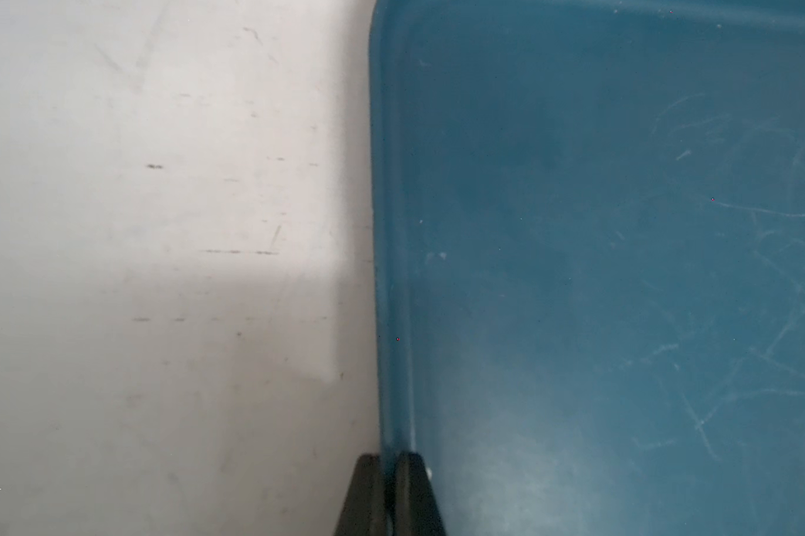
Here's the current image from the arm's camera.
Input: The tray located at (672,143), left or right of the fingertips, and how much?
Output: right by 8.4 cm
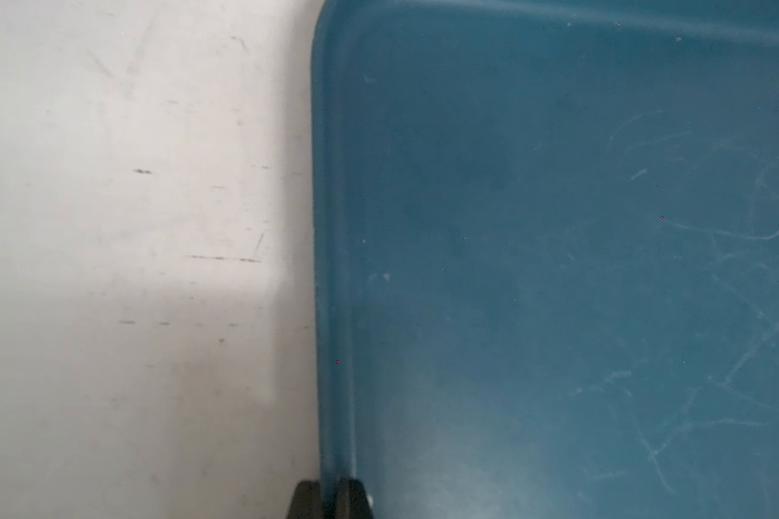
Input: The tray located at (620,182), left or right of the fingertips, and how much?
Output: right by 8.2 cm
